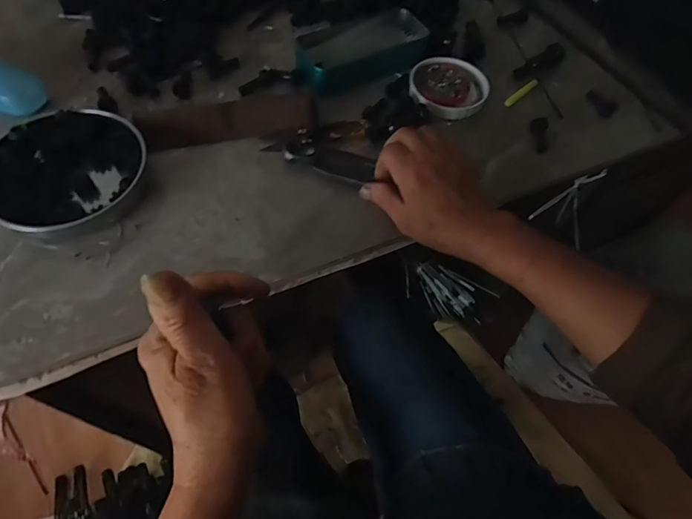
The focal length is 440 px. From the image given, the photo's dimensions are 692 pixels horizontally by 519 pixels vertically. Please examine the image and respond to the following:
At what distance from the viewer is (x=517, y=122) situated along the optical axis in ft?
1.640

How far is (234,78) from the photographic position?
0.525 meters

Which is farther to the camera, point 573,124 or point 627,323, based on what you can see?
point 573,124

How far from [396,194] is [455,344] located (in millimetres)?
865

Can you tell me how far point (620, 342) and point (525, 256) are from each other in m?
0.090

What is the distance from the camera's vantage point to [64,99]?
48.4 centimetres

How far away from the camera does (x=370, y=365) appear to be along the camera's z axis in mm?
559

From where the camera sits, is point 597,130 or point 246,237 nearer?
point 246,237

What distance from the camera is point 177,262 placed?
387mm

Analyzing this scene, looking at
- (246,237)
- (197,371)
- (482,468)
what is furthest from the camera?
(482,468)

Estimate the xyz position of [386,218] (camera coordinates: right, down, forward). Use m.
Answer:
(0.038, -0.038, 0.414)

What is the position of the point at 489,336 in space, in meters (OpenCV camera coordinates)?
(0.388, 0.207, 1.199)

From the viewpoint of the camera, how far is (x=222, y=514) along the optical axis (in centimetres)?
23.0

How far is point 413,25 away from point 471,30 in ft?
0.316

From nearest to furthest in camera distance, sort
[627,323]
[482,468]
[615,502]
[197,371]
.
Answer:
[197,371]
[627,323]
[482,468]
[615,502]

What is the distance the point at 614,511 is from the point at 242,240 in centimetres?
114.0

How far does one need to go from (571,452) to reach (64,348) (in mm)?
1142

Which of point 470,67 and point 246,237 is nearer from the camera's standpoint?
point 246,237

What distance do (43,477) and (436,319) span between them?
3.296 feet

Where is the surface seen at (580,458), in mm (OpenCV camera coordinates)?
(566, 482, 1074)

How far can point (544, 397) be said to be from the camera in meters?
1.109

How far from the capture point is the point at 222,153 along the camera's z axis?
45.8 centimetres

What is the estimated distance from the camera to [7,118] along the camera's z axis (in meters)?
0.475
